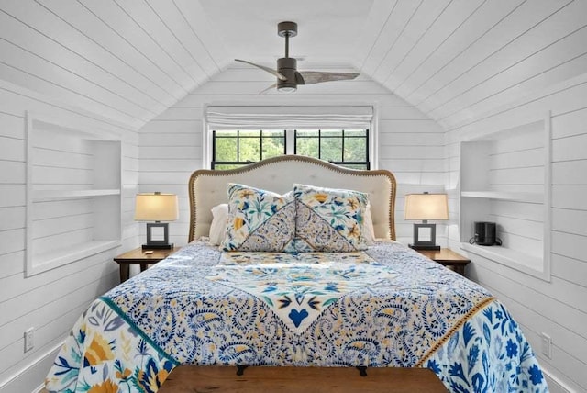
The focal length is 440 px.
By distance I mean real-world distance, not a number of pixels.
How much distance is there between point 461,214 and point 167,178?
2.71 meters

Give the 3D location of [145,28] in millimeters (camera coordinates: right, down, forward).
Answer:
(-901, -1018, 2699)

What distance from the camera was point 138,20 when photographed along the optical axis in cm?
256

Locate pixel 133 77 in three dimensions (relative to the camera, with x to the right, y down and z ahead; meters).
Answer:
(-1.15, -0.85, 3.18)

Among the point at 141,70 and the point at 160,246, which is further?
the point at 160,246

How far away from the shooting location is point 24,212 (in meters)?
2.51

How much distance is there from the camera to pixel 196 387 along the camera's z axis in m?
1.53

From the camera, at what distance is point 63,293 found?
3.00 m

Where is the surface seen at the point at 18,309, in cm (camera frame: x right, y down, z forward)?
(-153, 63, 247)

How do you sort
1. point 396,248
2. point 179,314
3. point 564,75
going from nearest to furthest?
point 179,314
point 564,75
point 396,248

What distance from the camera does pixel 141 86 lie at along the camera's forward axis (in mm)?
3420

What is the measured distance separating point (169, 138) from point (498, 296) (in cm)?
314

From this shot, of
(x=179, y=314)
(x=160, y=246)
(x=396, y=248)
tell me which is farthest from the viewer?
(x=160, y=246)

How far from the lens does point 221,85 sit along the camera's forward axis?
4.25 metres

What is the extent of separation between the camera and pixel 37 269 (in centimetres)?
264

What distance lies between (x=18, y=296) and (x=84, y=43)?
1441mm

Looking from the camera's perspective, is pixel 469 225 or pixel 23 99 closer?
pixel 23 99

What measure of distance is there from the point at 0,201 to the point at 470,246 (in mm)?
3284

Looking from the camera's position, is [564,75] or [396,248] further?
[396,248]

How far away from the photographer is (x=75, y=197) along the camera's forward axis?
353 cm

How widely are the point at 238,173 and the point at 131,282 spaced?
2.07 metres

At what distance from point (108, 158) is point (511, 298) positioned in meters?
3.34

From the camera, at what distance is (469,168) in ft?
12.4
